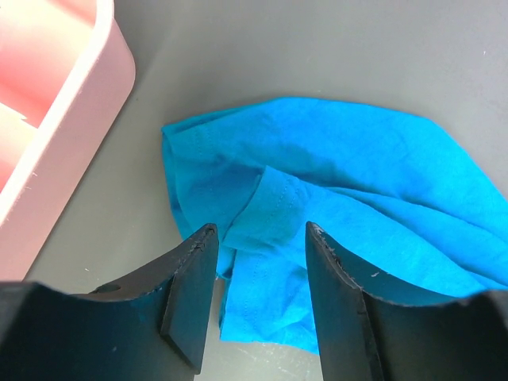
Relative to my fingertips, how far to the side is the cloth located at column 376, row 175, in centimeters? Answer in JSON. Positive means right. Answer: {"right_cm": 7.8}
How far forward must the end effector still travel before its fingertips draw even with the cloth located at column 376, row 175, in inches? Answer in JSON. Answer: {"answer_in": 2.4}
